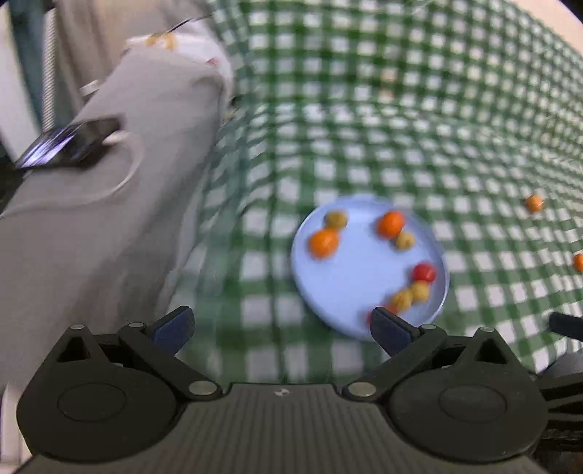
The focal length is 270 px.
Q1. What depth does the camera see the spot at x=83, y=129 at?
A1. Looks like 0.215 m.

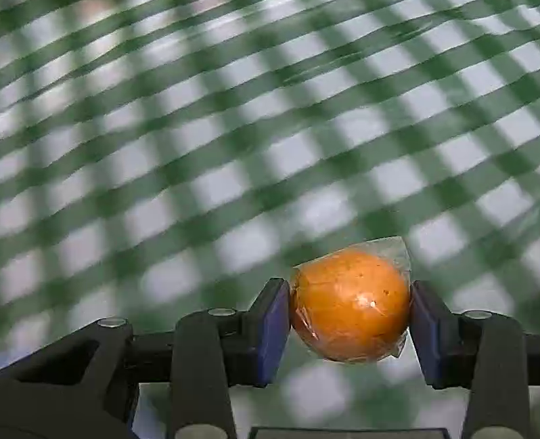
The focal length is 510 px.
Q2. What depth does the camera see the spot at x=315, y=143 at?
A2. Looks like 0.389 m.

